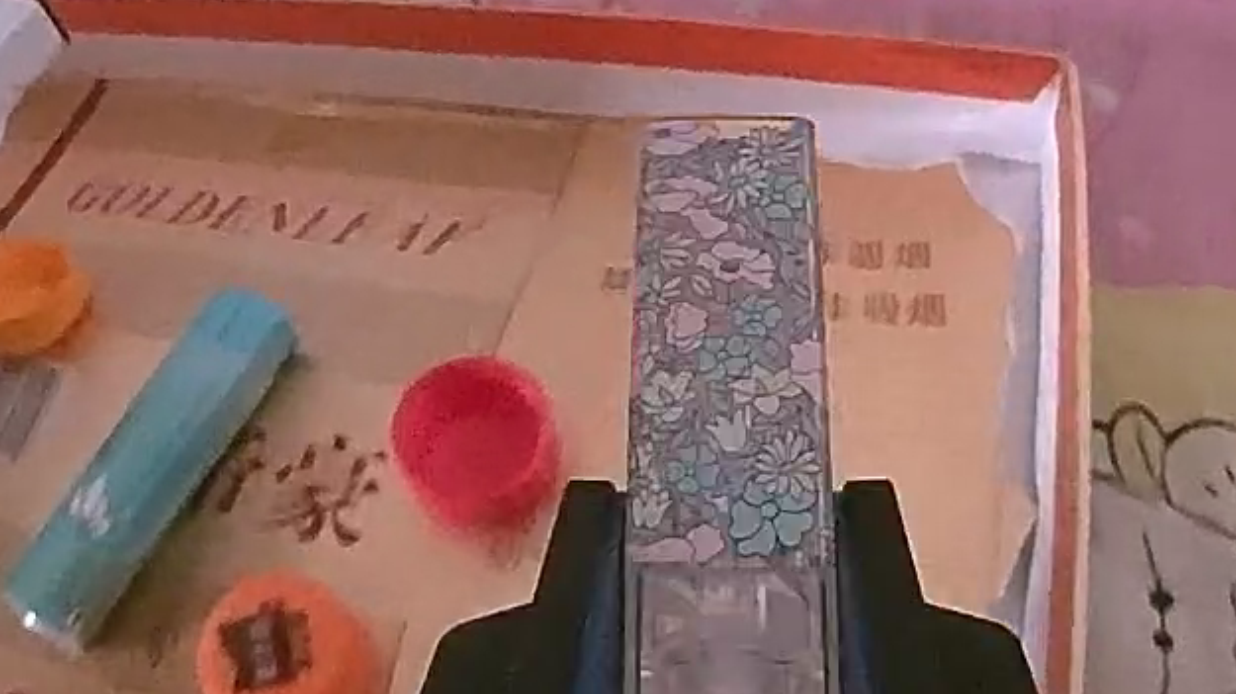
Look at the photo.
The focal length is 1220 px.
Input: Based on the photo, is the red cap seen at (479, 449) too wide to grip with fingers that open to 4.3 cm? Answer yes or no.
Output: no
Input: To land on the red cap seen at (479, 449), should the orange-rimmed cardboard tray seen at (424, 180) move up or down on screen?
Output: down
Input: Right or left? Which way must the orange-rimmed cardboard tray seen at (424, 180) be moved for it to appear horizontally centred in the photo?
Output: right
